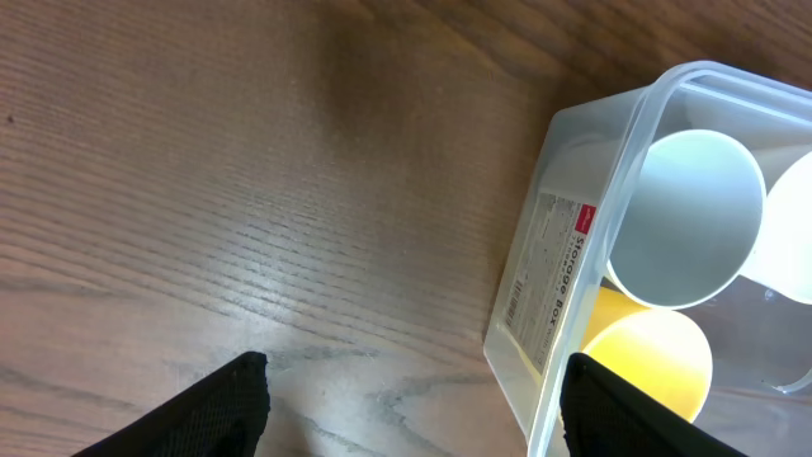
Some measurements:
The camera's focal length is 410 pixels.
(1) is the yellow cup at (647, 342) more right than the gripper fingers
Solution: Yep.
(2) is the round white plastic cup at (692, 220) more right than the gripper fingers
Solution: Yep.
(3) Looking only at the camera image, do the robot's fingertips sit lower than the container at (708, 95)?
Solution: Yep.
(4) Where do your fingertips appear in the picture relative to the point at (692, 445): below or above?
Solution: Above.
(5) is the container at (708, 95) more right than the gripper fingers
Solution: Yep.
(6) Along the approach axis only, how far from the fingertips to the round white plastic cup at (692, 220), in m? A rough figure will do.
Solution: Approx. 0.12 m.
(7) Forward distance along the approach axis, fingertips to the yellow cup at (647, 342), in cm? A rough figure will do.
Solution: Approx. 8 cm.
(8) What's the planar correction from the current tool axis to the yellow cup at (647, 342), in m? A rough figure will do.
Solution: Right 0.11 m, down 0.06 m.
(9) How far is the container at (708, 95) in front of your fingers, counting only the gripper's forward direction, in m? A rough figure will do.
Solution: Approx. 0.10 m.
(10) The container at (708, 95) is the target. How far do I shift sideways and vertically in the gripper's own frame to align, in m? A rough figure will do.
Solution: Right 0.12 m, up 0.05 m.
